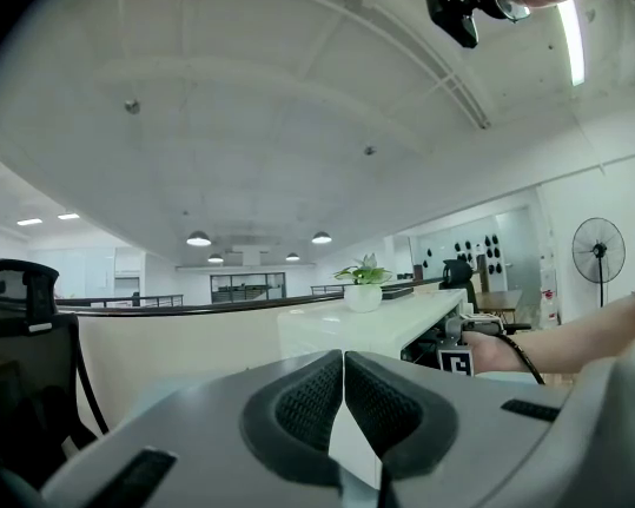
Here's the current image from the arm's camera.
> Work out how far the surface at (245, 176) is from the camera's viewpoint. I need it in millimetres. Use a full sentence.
From where the picture was taken, the surface at (245, 176) is about 3668 millimetres away.
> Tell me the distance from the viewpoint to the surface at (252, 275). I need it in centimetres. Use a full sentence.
The depth of the surface at (252, 275) is 641.3 centimetres.
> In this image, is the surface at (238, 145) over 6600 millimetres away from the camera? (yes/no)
no
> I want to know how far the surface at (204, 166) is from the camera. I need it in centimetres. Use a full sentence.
The surface at (204, 166) sits 317.8 centimetres from the camera.
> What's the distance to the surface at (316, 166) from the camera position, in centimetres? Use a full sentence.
Seen from the camera, the surface at (316, 166) lies at a depth of 363.7 centimetres.
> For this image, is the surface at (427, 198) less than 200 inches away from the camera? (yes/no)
yes
